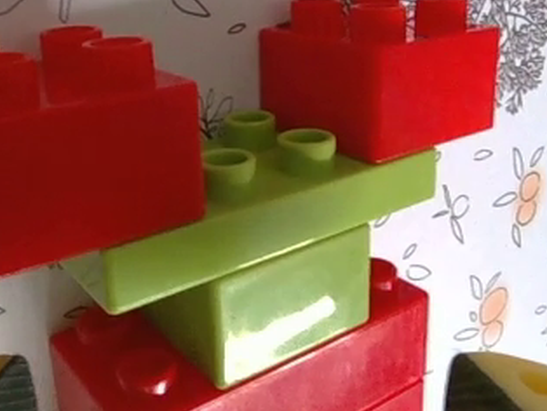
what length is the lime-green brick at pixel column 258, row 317 Approximately 34 millimetres.
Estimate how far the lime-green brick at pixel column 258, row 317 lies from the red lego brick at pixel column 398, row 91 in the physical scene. Approximately 43 millimetres.
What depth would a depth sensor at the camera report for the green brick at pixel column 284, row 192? Approximately 101 millimetres.
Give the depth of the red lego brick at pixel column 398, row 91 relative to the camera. Approximately 112 millimetres.
